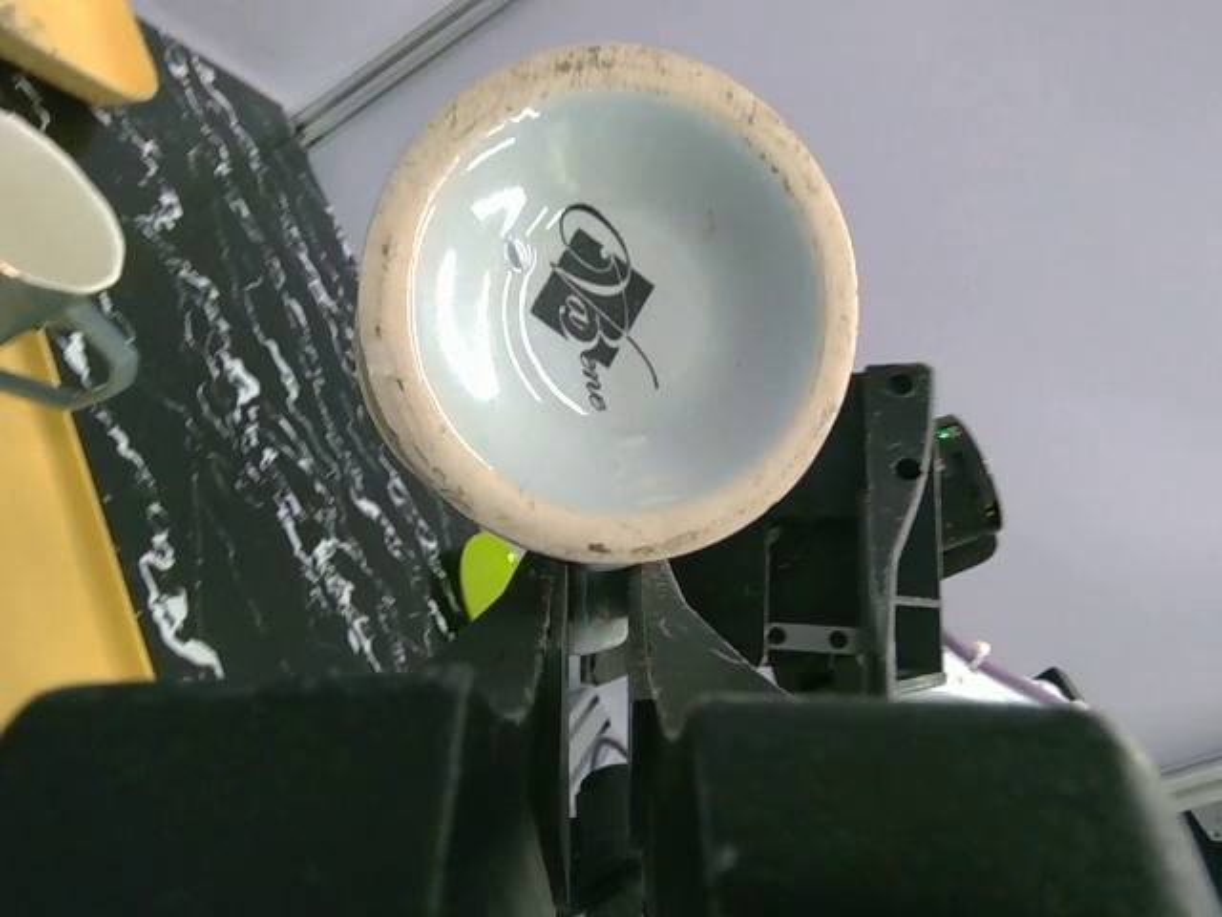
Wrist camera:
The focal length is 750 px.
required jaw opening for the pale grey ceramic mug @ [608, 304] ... 63 millimeters
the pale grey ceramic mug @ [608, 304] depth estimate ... 98 millimeters
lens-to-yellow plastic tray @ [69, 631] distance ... 339 millimeters
